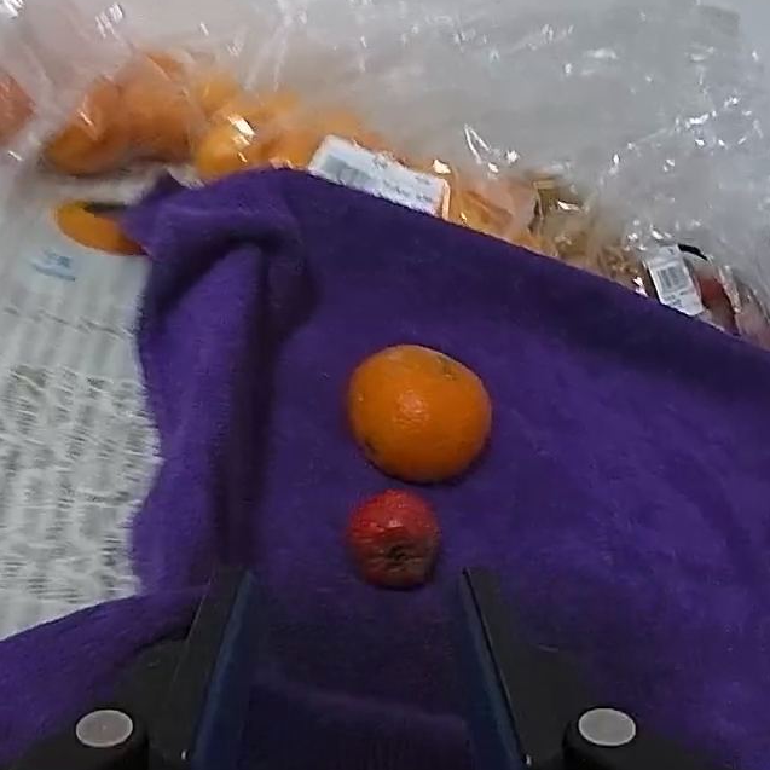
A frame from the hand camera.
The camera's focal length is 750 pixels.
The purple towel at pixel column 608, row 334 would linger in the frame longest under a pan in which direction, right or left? Right.
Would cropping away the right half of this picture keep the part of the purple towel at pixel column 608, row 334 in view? No.
